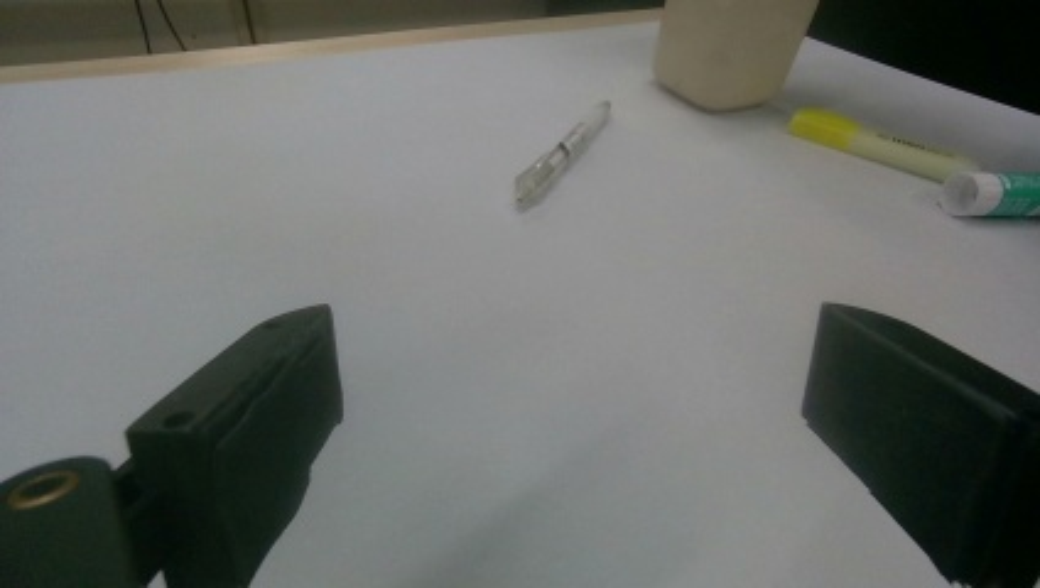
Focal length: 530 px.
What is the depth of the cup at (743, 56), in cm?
37.0
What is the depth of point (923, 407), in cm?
6.8
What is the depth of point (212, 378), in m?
0.07
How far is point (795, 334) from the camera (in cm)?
21.8
